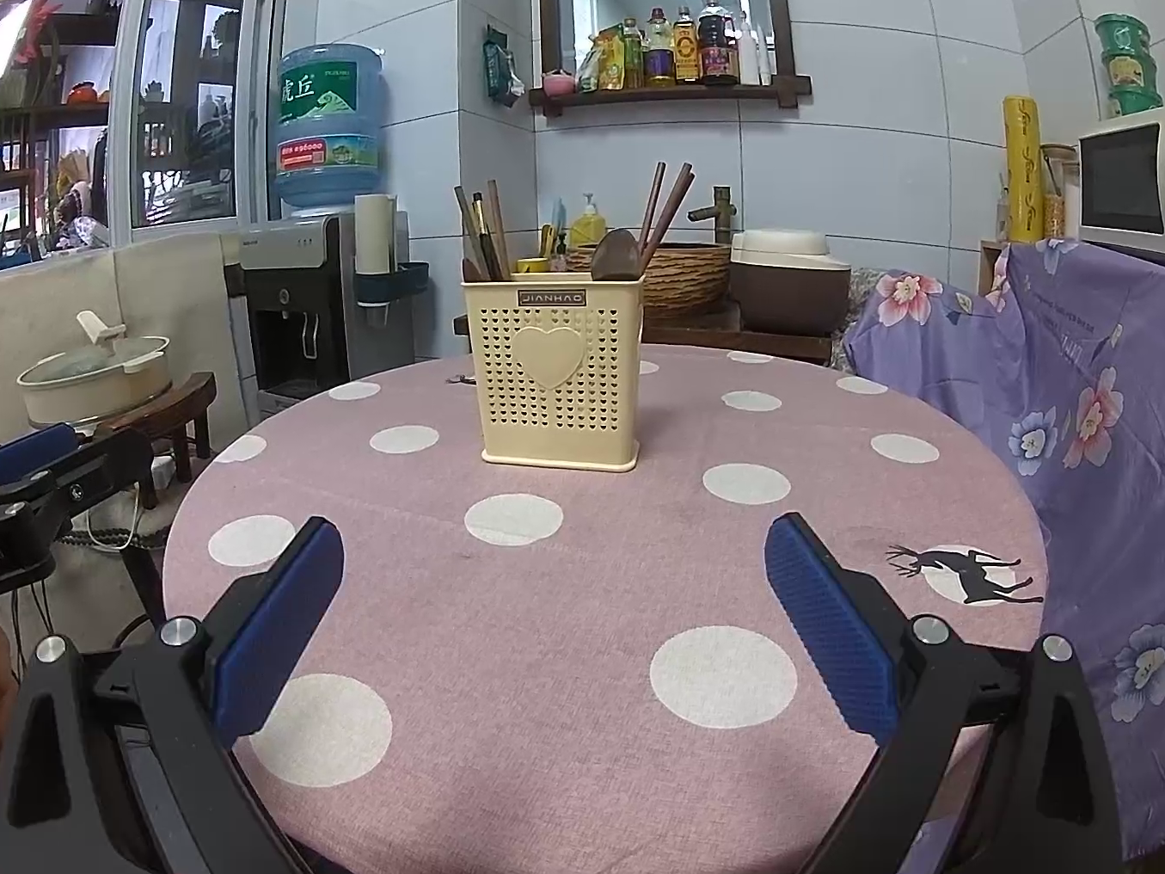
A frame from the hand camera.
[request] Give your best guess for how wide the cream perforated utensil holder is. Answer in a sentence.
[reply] The cream perforated utensil holder has a width of 5.2 inches.
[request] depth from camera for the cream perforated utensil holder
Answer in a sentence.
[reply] Along the camera's viewing axis, the cream perforated utensil holder is 16.0 inches out.
